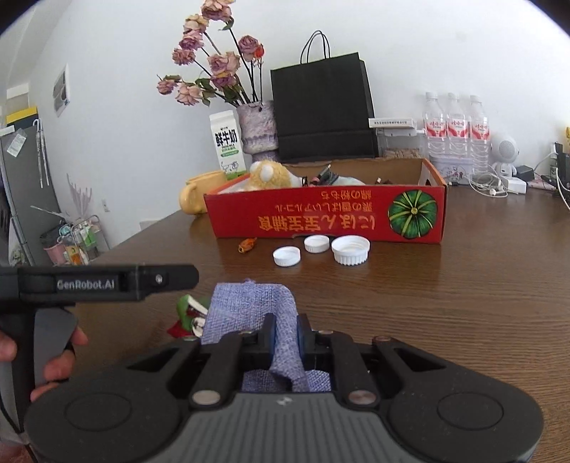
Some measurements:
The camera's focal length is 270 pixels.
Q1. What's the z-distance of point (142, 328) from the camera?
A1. about 23.0 centimetres

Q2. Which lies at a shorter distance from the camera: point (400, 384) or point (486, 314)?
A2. point (400, 384)

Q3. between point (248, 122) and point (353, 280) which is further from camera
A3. point (248, 122)

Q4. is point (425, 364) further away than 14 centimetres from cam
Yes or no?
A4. no

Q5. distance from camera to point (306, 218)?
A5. about 33.3 centimetres

